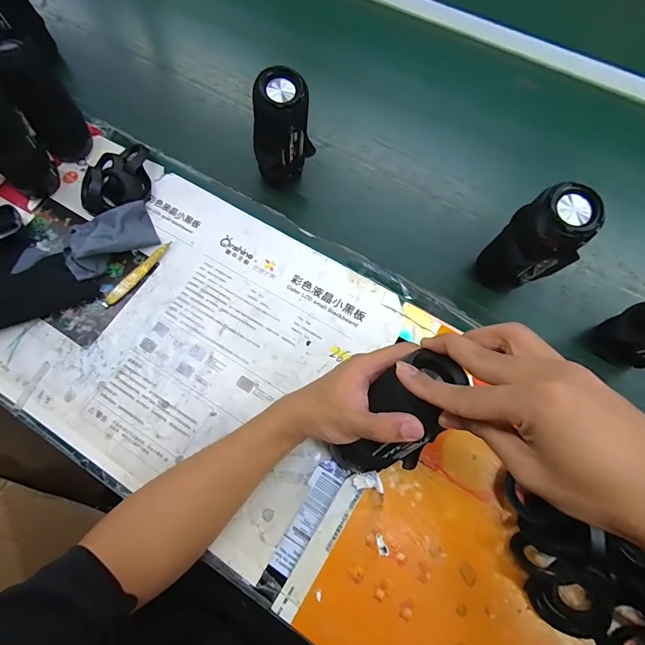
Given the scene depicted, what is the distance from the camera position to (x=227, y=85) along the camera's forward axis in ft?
2.11

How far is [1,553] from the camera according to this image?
43.1cm

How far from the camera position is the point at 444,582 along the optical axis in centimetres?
37.2

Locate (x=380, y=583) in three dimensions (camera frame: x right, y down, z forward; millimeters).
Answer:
(58, 266, 368)

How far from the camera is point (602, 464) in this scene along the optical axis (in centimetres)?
20.1

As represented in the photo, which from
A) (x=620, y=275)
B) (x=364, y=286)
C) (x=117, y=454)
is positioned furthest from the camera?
(x=620, y=275)

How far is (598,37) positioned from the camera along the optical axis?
3.591 ft

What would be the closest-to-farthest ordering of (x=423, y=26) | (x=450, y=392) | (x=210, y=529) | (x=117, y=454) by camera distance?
1. (x=450, y=392)
2. (x=210, y=529)
3. (x=117, y=454)
4. (x=423, y=26)

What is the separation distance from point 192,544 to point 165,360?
21.0 cm

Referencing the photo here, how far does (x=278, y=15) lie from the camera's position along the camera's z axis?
857mm

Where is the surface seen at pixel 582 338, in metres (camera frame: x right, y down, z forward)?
(0.330, 0.021, 0.493)

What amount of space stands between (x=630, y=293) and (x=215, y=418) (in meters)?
0.57

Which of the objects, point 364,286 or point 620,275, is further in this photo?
point 620,275

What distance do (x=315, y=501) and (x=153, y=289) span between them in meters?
0.33

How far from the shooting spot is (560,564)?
14.32 inches

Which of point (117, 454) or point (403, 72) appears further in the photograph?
point (403, 72)

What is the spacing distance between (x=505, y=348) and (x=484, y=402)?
63mm

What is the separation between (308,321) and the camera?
0.47m

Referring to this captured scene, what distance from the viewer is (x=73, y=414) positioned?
40.6 centimetres

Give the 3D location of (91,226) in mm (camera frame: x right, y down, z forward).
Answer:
(-316, -131, 477)

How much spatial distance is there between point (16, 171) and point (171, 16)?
76.9cm

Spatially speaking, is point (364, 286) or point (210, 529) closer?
point (210, 529)

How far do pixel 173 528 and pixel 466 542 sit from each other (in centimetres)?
29.7
